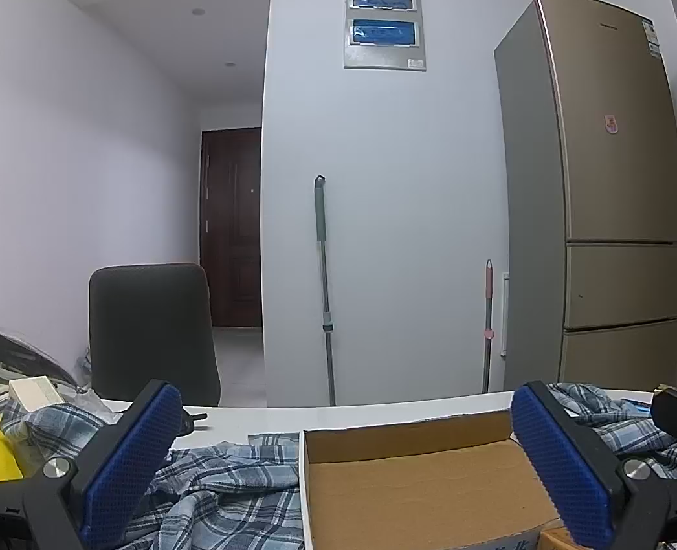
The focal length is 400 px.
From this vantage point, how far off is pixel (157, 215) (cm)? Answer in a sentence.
Relative to the camera, pixel (157, 215) sits at a depth of 308 cm.
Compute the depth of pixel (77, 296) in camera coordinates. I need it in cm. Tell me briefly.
From the lens, pixel (77, 296) is about 199 cm away.
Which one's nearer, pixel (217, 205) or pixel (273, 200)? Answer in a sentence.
When pixel (217, 205) and pixel (273, 200) are compared by distance to the camera, the closer is pixel (273, 200).
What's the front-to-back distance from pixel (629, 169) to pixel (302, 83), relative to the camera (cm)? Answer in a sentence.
Behind pixel (629, 169), at a greater camera distance, sits pixel (302, 83), by 50 cm.
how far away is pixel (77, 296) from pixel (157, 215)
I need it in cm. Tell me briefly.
From pixel (157, 215) to pixel (77, 296) it is 126 cm.
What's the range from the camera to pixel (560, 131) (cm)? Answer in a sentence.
By my estimate, pixel (560, 131) is 95 cm from the camera.
